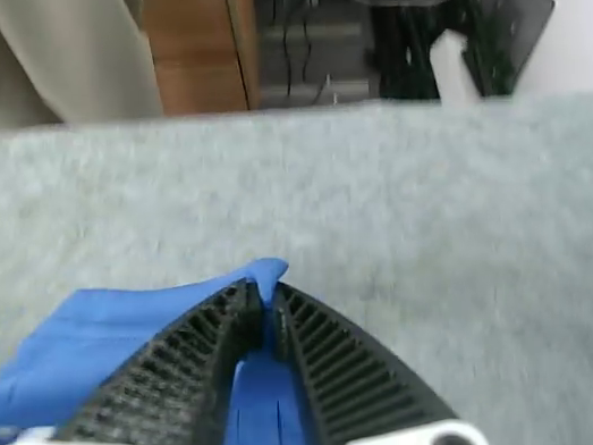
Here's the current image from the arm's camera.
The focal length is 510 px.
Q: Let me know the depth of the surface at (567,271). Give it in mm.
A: 295
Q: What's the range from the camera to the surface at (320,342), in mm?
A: 107
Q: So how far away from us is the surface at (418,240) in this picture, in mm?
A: 317
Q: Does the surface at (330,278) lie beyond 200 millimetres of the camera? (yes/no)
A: yes
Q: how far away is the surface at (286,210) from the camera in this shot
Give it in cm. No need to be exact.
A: 34
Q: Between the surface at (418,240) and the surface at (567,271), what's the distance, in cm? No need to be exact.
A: 8
